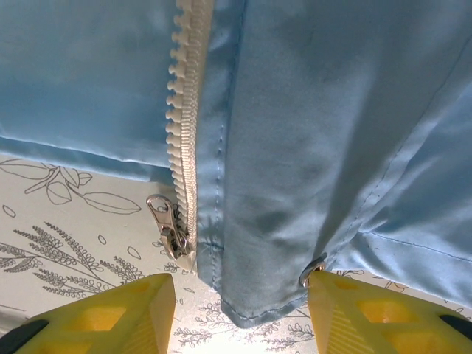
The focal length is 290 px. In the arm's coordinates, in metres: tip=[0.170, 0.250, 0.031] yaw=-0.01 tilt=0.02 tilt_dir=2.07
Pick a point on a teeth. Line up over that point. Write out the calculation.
Teeth: at (184, 110)
Spot straight below the gripper: (241, 286)
Gap right in the picture ≈ -0.014 m
Gap up in the picture ≈ 0.056 m
Picture right, in the arm's axes = (cos(yaw), sin(yaw)) = (cos(-0.01), sin(-0.01)) = (1.000, -0.010)
Picture up, in the arm's axes = (-sin(yaw), cos(yaw)) = (0.010, 1.000)
Move = gap right · picture right + gap up · picture up = -0.014 · (1.000, -0.010) + 0.056 · (0.010, 1.000) = (-0.013, 0.056) m
Target = tip + move = (0.170, 0.250) + (-0.013, 0.056) = (0.157, 0.306) m
Distance to move = √((-0.013)² + 0.056²) = 0.057 m
Lined up to begin with (within 0.02 m)? 0.057 ≥ 0.02, so no
